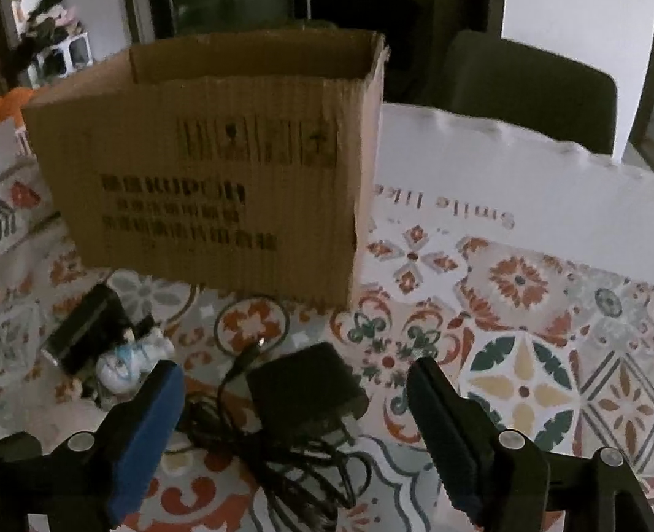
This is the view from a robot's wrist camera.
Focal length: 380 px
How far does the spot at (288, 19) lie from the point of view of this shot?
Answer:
50.4 in
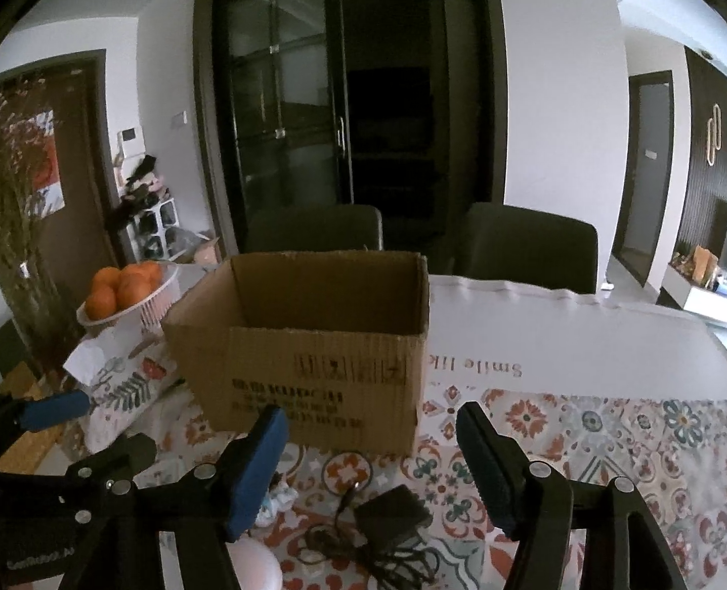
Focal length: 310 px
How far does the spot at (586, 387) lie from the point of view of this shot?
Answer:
12.6 in
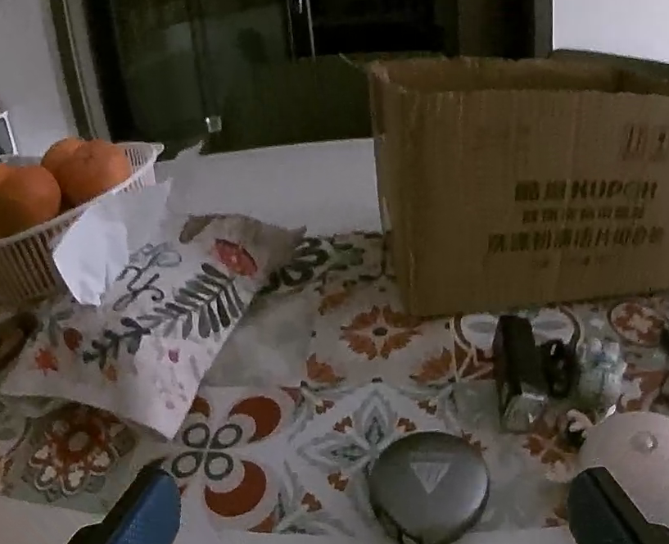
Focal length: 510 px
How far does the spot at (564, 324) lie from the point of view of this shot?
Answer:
12.2 in
